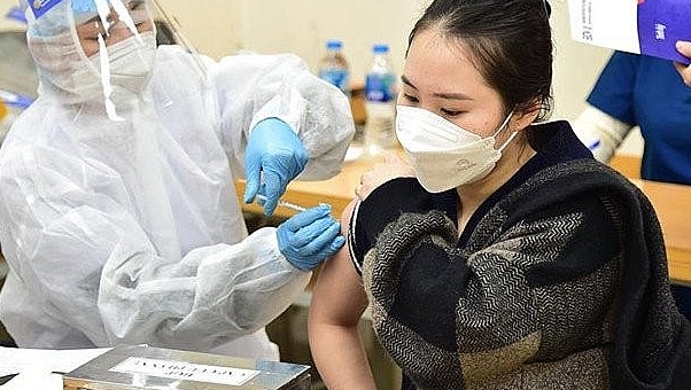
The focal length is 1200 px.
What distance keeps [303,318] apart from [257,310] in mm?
1579

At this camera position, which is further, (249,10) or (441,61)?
(249,10)

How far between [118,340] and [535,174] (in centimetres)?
73

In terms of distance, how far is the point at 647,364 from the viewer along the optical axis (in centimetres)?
153

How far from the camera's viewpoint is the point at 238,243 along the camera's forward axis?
203 centimetres

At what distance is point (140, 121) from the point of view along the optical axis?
2060 millimetres

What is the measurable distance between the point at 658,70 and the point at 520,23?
1.37 metres

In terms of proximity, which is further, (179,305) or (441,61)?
(179,305)

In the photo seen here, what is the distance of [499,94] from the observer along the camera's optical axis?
1601 millimetres

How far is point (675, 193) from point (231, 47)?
6.81 feet

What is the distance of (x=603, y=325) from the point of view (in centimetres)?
154

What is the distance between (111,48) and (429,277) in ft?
2.47

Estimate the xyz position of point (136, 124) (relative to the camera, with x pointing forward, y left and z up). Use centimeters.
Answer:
(205, 36, 12)

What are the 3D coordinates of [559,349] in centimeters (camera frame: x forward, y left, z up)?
(151, -27, -19)

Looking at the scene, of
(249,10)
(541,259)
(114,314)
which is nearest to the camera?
(541,259)

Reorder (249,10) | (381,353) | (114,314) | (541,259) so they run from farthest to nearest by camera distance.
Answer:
(249,10)
(381,353)
(114,314)
(541,259)

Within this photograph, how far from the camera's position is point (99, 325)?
199cm

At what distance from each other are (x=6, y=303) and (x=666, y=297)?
1.17 metres

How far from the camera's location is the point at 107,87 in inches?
78.2

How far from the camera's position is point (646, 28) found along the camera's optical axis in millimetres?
2272

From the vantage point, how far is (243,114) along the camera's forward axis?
2.17 metres

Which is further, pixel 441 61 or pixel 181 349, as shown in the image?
pixel 181 349

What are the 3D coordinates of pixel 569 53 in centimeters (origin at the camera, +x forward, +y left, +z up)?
(356, -66, 42)
